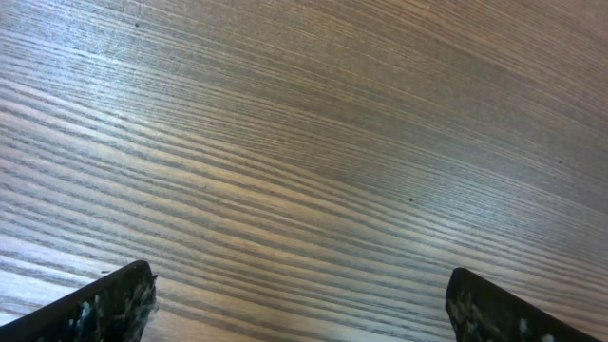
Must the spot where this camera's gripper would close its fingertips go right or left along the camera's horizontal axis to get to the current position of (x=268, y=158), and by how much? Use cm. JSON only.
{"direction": "left", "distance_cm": 2.2}

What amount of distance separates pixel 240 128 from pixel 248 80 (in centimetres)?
3.1

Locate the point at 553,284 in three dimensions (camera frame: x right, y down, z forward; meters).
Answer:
(0.210, 0.095, 0.257)

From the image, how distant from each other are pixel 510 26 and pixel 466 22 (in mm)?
40

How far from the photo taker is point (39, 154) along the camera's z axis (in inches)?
6.62

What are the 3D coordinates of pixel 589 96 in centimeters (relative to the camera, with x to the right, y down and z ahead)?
(24.0, -6.4, 25.7)

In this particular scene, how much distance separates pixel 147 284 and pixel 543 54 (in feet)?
1.019

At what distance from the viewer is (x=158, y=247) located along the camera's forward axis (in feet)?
0.606

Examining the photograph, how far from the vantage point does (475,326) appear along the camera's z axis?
8.1 centimetres

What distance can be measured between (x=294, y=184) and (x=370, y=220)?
60 mm

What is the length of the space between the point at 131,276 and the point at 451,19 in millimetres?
251

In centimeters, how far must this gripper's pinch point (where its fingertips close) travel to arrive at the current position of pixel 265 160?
11.2

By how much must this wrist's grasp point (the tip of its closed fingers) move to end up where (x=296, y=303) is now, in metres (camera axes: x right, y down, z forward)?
(-0.004, 0.054, 0.111)

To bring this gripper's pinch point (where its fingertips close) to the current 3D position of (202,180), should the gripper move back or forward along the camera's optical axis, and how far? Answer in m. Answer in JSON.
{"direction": "forward", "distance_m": 0.093}

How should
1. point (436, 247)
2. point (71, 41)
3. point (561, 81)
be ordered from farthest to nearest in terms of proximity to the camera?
point (561, 81) > point (436, 247) > point (71, 41)

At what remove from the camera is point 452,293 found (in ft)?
0.306

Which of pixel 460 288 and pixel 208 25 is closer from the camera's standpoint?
pixel 460 288

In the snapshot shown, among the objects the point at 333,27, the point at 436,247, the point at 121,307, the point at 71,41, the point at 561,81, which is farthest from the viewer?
the point at 561,81

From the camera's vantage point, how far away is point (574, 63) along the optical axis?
251 mm

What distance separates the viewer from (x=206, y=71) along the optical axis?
0.186m

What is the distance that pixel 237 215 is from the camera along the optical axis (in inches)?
7.65

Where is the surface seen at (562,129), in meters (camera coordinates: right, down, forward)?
(0.213, -0.035, 0.252)

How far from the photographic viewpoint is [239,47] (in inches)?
7.47

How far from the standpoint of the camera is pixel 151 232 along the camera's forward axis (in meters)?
0.183

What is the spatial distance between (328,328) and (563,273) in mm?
210

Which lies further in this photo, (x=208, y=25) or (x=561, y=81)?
(x=561, y=81)
